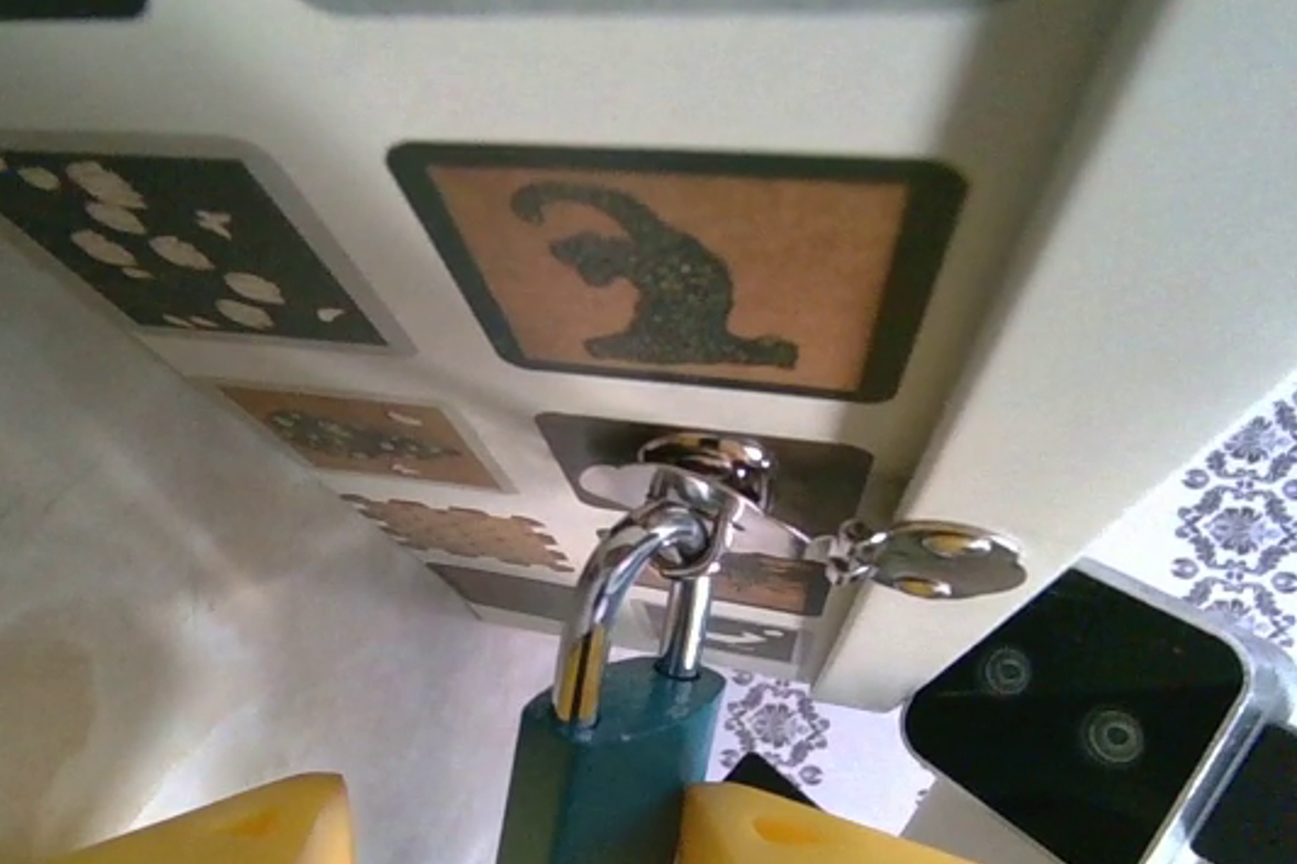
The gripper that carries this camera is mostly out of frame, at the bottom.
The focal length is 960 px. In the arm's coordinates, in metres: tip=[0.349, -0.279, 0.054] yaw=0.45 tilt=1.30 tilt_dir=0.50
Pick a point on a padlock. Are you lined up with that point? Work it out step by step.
Padlock: at (616, 736)
Where the gripper would land if lowered vertically: (167, 751)
Error right in the picture: about -0.001 m
Error up in the picture: about 0.014 m
Picture right, in the arm's axes = (cos(yaw), sin(yaw)) = (cos(0.45), sin(0.45)) = (0.900, 0.435)
Picture up, in the arm's axes = (-sin(yaw), cos(yaw)) = (-0.435, 0.900)
Move = error right * picture right + error up * picture up = -0.001 * (0.900, 0.435) + 0.014 * (-0.435, 0.900) = (-0.007, 0.012) m
Goal = tip + move = (0.349, -0.279) + (-0.007, 0.012) = (0.342, -0.267) m
Distance to move = sqrt((-0.007)^2 + 0.012^2) = 0.014 m
Lined up (within 0.02 m)? 0.014 < 0.02, so yes
